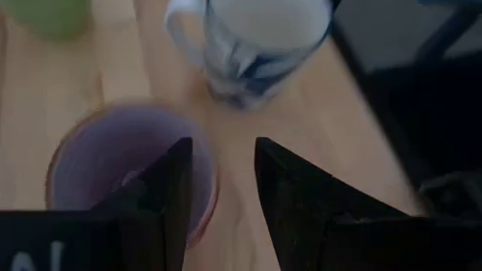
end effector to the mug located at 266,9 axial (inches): 5.0
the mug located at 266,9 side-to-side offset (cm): 3.5 right
